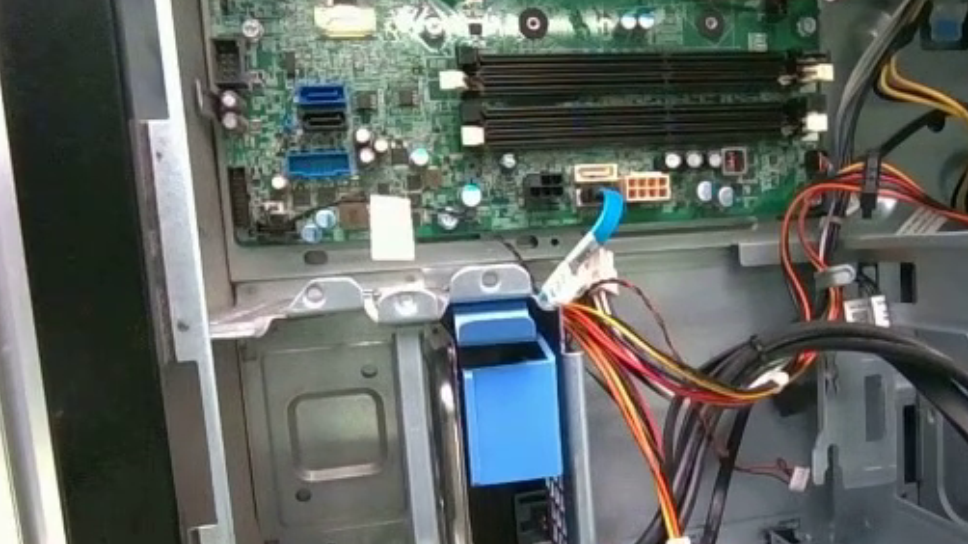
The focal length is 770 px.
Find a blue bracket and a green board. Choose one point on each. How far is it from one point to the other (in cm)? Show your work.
Blue bracket: pixel (508, 365), depth: about 16.9 cm
Green board: pixel (357, 10), depth: about 28.8 cm
Offset across the image: about 14.4 cm
Depth offset = 28.8 - 16.9 = 11.9 cm
Straight-line distance = sqrt(offset across the image^2 + depth offset^2) = sqrt(14.4^2 + 11.9^2) = 18.7 cm
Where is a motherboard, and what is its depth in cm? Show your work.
Location: (473, 37)
Opposite edges: (209, 52), (817, 25)
Apparent span = sqrt((817 - 209)^2 + (52 - 25)^2) = 609 px
Physical span: about 24.6 cm
Distance = focal length * physical span / apparent span = 770 * 24.6 / 609 = 31.1 cm
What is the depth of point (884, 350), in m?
0.26
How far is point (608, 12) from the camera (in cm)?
30.9
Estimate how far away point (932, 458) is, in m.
0.29
